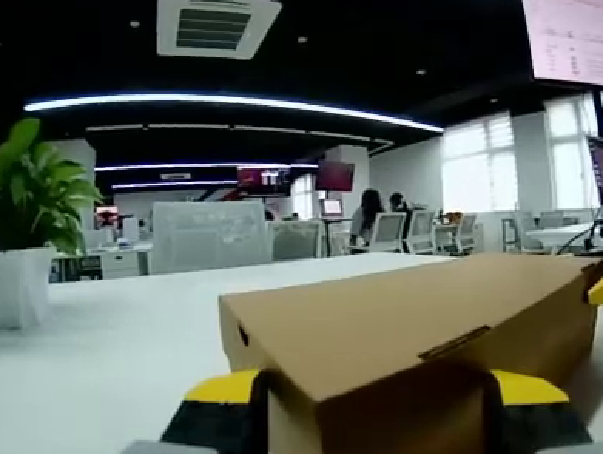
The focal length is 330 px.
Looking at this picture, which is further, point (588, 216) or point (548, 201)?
point (548, 201)

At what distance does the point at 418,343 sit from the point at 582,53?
1058 millimetres

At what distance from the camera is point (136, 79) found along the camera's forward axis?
3.02m

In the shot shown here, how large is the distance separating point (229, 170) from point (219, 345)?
19.097 ft

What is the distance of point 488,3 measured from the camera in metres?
2.06

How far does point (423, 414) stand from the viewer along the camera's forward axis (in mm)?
100

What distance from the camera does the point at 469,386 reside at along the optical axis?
4.44 inches

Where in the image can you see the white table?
(54,385)

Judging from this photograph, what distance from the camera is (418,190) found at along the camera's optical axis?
5633 mm

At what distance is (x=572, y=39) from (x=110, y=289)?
1489 mm

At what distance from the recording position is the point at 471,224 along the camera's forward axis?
14.651 feet

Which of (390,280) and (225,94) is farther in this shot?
(225,94)

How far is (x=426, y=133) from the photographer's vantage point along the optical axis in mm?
5486

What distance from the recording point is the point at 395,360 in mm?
104

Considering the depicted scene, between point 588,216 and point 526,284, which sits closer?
point 526,284

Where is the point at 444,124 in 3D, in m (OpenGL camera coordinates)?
(2.552, 1.914, -5.339)

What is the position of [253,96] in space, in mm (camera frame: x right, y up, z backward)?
(-663, 1639, -3907)

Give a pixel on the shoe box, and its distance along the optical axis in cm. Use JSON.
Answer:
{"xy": [415, 371], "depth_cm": 9.9}

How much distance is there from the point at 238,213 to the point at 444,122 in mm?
5296
